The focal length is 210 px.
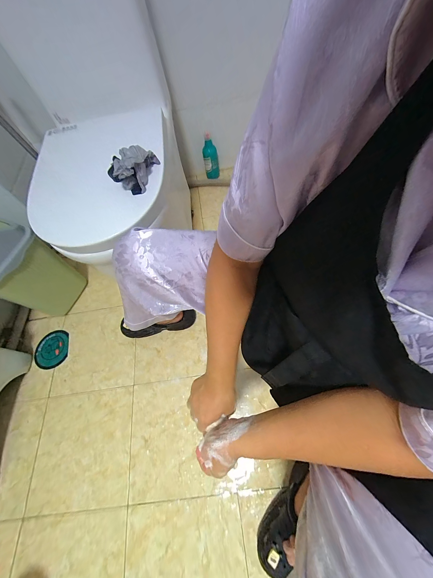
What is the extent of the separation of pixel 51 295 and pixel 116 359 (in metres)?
0.346

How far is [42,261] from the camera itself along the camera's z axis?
0.703m

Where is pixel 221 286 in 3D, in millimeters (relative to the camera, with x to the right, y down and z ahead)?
(7, -3, 317)

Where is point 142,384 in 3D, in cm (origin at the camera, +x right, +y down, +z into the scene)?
(-25.9, 33.3, 73.5)

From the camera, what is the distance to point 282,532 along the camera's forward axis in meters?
0.509

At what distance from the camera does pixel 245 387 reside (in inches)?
27.57

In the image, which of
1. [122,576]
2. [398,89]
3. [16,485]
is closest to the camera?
[398,89]

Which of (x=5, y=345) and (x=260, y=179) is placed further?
(x=5, y=345)

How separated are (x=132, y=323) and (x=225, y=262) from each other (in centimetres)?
40.2

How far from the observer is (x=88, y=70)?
670 mm

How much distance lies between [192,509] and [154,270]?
67.8cm

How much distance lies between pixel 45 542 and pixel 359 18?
1.089 m

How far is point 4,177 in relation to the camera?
2.747ft

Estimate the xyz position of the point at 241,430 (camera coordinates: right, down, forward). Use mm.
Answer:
(38, 220, 329)

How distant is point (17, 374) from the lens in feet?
2.440

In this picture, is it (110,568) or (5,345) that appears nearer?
(110,568)

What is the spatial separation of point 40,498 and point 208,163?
1.391 metres

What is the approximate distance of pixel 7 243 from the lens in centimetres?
59.8

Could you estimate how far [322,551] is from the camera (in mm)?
224

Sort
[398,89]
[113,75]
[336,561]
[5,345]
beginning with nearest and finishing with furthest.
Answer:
[398,89] → [336,561] → [113,75] → [5,345]

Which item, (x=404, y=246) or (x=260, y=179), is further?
(x=260, y=179)

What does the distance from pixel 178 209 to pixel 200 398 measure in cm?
94.3

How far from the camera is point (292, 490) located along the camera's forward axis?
0.579 m
